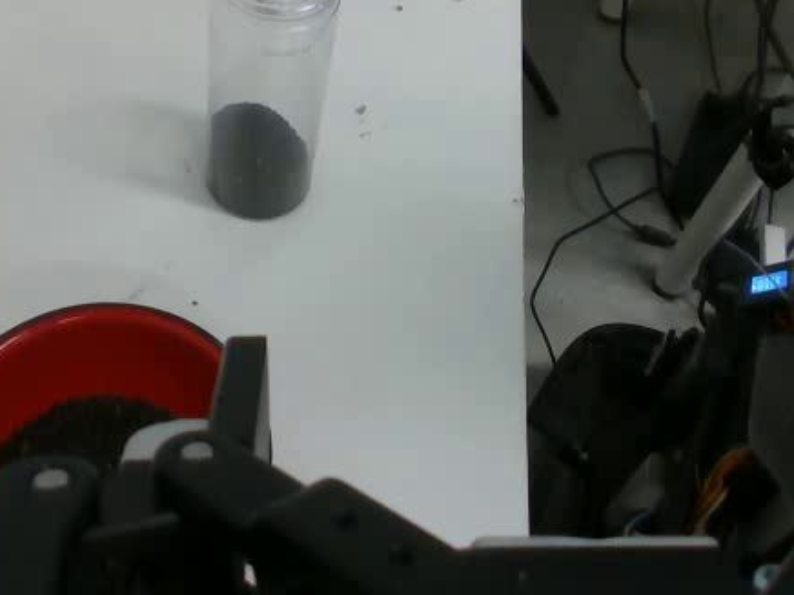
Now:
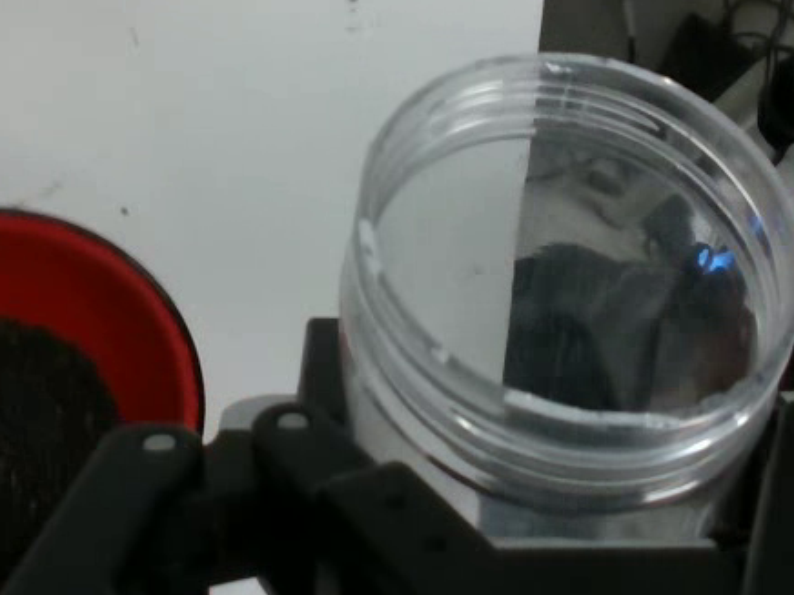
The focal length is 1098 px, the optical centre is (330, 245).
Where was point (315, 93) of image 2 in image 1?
[340, 190]
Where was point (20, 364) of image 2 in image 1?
[126, 427]
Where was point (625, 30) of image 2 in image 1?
[646, 117]
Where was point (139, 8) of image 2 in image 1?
[189, 145]
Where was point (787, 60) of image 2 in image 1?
[762, 109]
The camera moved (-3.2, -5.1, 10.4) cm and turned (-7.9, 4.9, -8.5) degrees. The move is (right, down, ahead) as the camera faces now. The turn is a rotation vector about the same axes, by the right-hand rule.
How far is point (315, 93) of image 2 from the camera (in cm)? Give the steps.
In image 1: (340, 190)
Lens distortion: small
With the camera's turn undone = (340, 190) rotated by (7.9, -4.9, 8.5) degrees = (265, 31)
Disparity in y = 31 - 93 = -62 px
Pixels from centre = 31 - 245 = -214 px
Depth = (focal length * move down - pixels from centre * move ahead) / disparity = (1098 * (-5.1) - (-214) * 10.4) / (-62) = (-5599.8 - (-2225.6)) / (-62) = -3374.2 / (-62) = 54.4 cm
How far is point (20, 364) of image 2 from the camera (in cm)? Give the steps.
In image 1: (126, 427)
Lens distortion: small
With the camera's turn undone = (126, 427) rotated by (7.9, -4.9, 8.5) degrees = (16, 237)
Disparity in y = 237 - 364 = -127 px
Pixels from centre = 237 - 245 = -8 px
Depth = (focal length * move down - pixels from centre * move ahead) / disparity = (1098 * (-5.1) - (-8) * 10.4) / (-127) = (-5599.8 - (-83.2)) / (-127) = -5516.6 / (-127) = 43.4 cm
